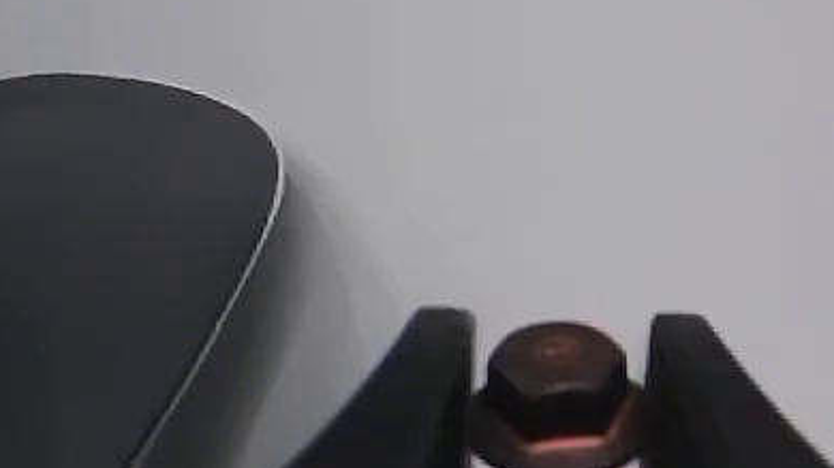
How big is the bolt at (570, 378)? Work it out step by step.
Real size ≈ 1.6 cm
Edges: (485, 388), (625, 373)
Size in pixels = √((625 - 485)² + (388 - 373)²) = 141 px
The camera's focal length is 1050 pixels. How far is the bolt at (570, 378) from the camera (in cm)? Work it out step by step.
Distance = focal length · real size / size in pixels = 1050 · 1.6 / 141 = 11.9 cm
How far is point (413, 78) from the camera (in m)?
0.936
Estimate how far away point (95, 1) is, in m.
1.180
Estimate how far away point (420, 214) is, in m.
0.923
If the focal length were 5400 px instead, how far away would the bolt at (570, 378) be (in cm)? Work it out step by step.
Distance = focal length · real size / size in pixels = 5400 · 1.6 / 141 = 61.3 cm
